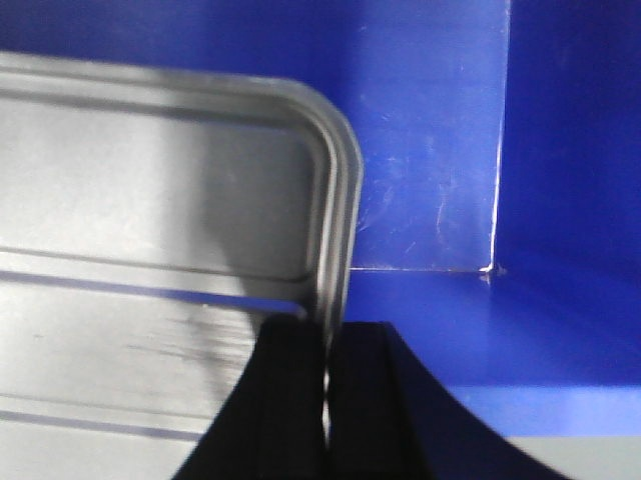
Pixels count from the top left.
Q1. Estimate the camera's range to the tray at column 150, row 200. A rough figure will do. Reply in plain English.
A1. It's roughly 116 millimetres from the lens.

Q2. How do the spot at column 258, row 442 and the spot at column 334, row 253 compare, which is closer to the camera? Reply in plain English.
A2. The spot at column 258, row 442, by the look of it.

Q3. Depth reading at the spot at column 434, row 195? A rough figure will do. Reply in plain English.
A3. Maybe 316 millimetres.

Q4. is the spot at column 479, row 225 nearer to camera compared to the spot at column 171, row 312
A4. No

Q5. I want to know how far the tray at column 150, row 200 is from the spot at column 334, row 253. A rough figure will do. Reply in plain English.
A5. About 45 millimetres, straight-line.

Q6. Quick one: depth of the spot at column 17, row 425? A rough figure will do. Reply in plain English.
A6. Approximately 132 millimetres.

